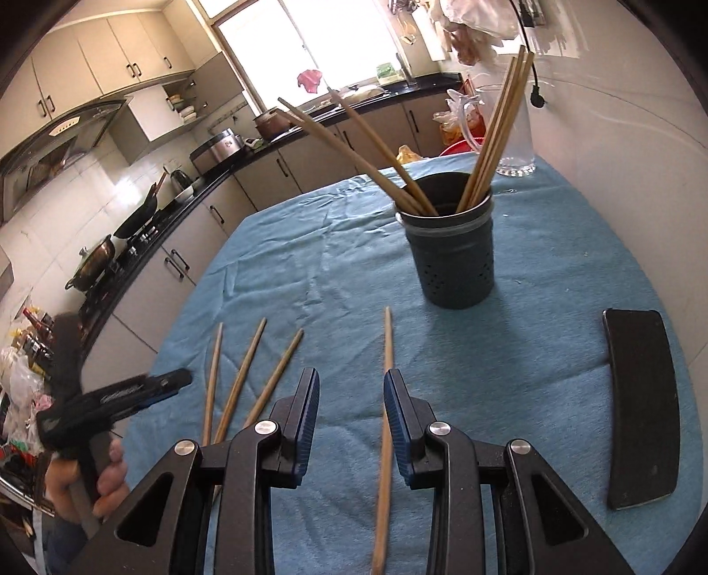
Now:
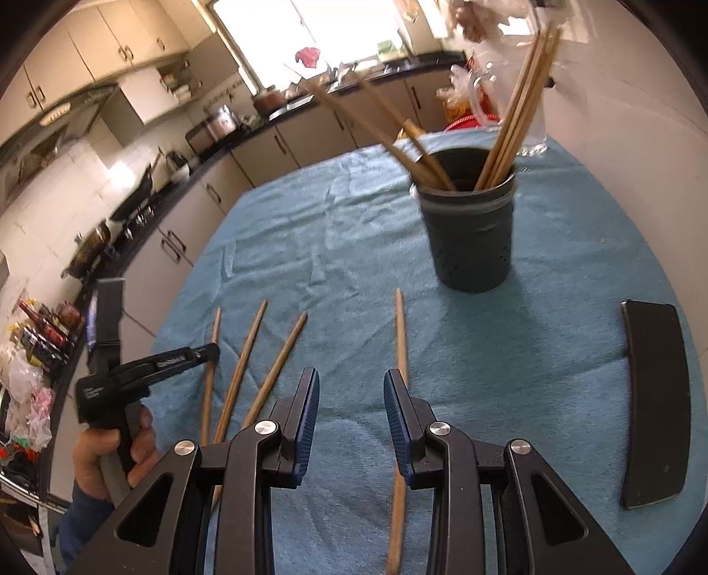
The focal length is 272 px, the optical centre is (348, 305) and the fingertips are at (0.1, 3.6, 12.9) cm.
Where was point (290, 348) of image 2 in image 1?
[287, 362]
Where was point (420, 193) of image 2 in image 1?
[404, 217]
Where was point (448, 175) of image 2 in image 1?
[429, 200]
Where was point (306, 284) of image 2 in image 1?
[303, 303]
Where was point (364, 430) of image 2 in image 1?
[353, 436]
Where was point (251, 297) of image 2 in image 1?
[251, 315]
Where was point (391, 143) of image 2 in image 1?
[376, 171]
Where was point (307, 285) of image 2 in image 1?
[303, 305]
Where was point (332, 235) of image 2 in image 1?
[328, 258]
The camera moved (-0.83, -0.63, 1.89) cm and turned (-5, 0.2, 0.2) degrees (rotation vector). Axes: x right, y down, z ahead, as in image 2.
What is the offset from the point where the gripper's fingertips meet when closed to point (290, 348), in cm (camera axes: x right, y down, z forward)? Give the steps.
Match in image 1: (287, 362)
Lens distortion: too large to triangulate
Depth by eye ~ 25.6 cm
Right of the camera ~ -5.6 cm
Down from the camera ~ 4.1 cm
Offset = (right, down, depth) - fingertips = (-5.6, 4.1, 25.6) - (0.1, 3.6, 12.9) = (-5.7, 0.5, 12.7) cm
Would closing now pinch that exact spot? no
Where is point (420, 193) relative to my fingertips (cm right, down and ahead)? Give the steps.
Match in image 1: (404, 217)
Lens distortion: too large to triangulate
Depth by eye ~ 17.1 cm
Right of the camera ~ 4.9 cm
Down from the camera ~ -7.8 cm
Offset = (right, down, depth) - fingertips = (4.9, -7.8, 17.1) - (0.1, 3.6, 12.9) = (4.8, -11.4, 4.2) cm
Would closing now pinch that exact spot? no
